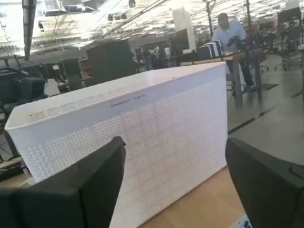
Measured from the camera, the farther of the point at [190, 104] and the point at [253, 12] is the point at [253, 12].
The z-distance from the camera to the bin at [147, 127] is 31 cm.
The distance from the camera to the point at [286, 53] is 403 cm.
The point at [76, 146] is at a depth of 26 cm.
